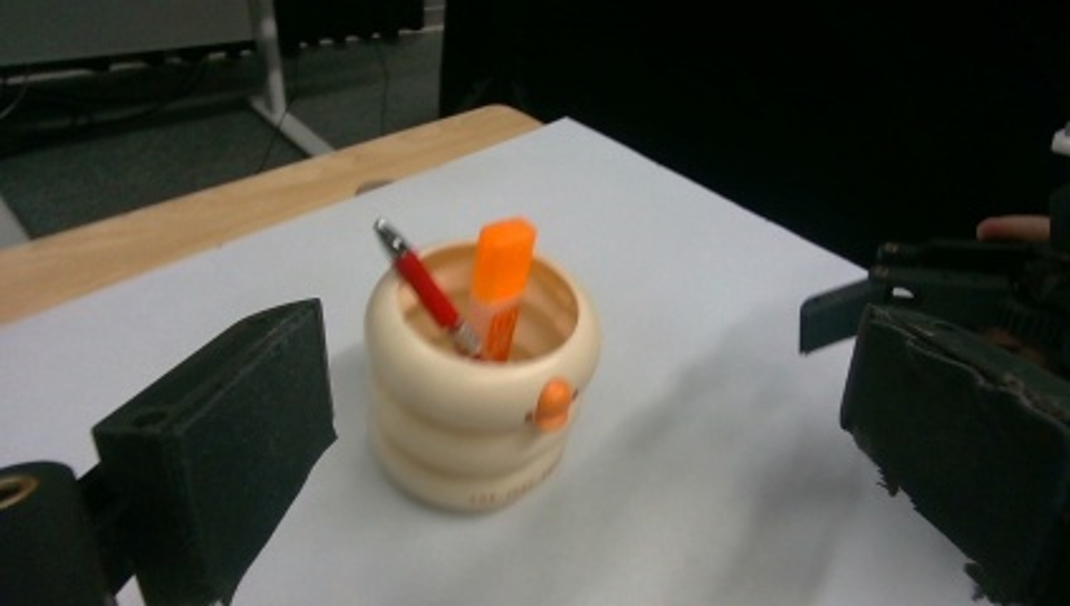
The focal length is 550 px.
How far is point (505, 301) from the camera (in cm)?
25.7
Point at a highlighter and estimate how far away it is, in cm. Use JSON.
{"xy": [505, 236], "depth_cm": 24.0}
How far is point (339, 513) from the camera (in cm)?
25.4
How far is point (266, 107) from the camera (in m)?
1.683
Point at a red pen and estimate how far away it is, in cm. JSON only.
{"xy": [410, 268], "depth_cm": 22.7}
